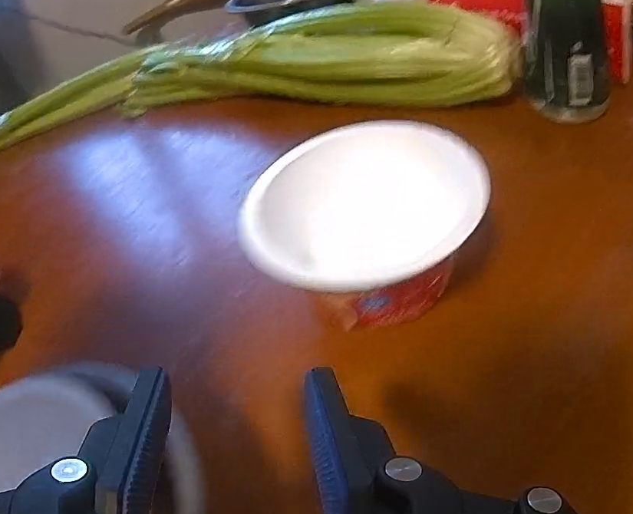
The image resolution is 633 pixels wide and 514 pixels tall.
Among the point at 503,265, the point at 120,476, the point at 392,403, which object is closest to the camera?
the point at 120,476

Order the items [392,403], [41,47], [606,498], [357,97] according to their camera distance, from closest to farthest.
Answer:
[606,498] → [392,403] → [357,97] → [41,47]

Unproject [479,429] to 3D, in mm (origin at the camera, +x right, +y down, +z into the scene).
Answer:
(66, 67, 169)

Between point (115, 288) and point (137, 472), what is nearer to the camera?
point (137, 472)

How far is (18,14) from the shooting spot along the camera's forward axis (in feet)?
3.59

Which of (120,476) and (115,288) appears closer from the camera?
(120,476)

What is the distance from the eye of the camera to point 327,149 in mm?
237

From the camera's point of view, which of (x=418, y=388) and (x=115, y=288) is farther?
(x=115, y=288)

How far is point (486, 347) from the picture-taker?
0.639 feet

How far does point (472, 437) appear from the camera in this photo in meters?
0.17

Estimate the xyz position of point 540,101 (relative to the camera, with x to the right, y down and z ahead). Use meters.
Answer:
(0.160, -0.106, 0.292)

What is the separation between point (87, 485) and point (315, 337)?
0.515ft

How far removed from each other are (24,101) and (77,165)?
114.9 centimetres

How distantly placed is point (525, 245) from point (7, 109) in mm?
1463

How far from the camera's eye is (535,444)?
15.9 cm

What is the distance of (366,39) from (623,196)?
21.7cm

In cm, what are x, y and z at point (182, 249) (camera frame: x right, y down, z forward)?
(-8.5, -0.5, 29.0)

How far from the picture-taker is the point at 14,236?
362mm

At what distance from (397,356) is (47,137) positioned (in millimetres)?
528

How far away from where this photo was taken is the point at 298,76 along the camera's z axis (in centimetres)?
36.6

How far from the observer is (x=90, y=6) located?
1144 mm

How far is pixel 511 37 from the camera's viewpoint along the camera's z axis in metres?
0.29
